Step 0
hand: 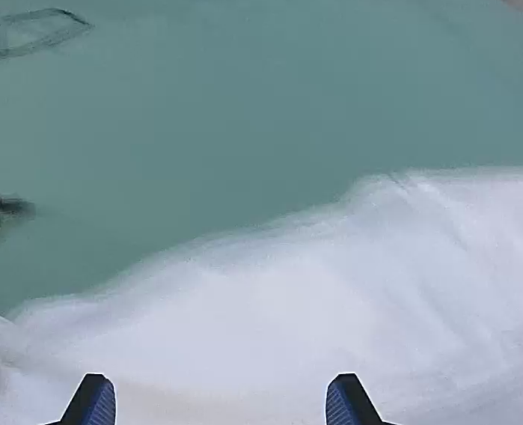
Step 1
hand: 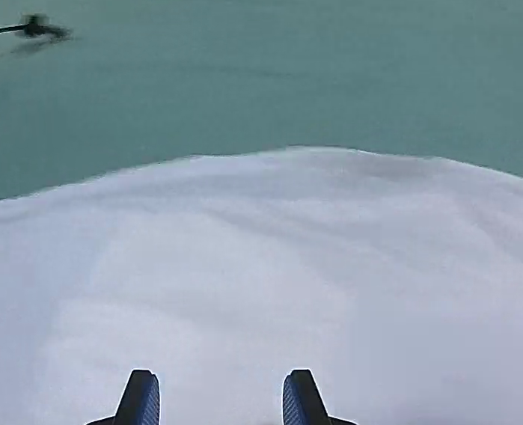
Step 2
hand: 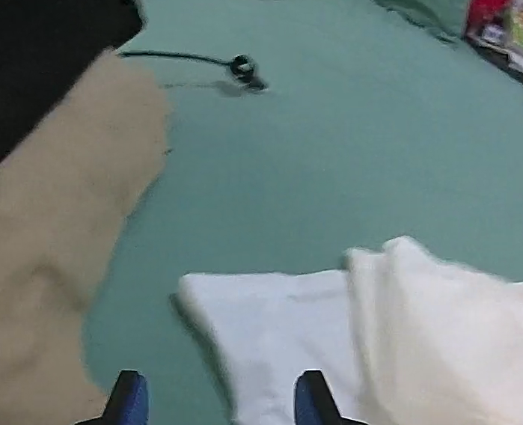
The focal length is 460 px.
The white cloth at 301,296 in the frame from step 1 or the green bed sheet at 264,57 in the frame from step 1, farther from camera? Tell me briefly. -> My answer is the green bed sheet.
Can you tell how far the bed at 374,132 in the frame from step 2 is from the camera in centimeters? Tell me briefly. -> It's 44.2 cm away.
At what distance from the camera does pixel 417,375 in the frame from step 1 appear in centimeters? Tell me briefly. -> Its depth is about 18.5 cm.
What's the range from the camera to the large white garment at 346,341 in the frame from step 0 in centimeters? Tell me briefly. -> Its depth is about 21.0 cm.
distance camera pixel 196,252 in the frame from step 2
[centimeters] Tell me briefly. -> Approximately 23.7 cm.
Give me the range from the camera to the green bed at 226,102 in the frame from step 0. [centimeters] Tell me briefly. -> Around 40.4 cm.
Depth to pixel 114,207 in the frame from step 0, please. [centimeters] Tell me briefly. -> Roughly 28.5 cm.
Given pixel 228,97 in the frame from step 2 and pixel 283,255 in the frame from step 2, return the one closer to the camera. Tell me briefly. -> Pixel 283,255 in the frame from step 2 is the nearer one.
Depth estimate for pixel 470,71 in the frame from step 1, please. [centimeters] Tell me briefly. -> 43.8 cm.
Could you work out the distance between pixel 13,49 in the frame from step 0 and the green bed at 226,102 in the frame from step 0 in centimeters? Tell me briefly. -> My estimate is 33.1 cm.
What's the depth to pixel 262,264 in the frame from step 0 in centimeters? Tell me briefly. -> 24.3 cm, roughly.
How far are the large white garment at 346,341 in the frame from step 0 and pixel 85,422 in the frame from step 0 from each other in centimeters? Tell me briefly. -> Around 14.8 cm.
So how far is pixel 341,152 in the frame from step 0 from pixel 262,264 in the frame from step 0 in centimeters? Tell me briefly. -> I get 14.7 cm.
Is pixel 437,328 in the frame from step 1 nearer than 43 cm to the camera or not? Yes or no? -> Yes
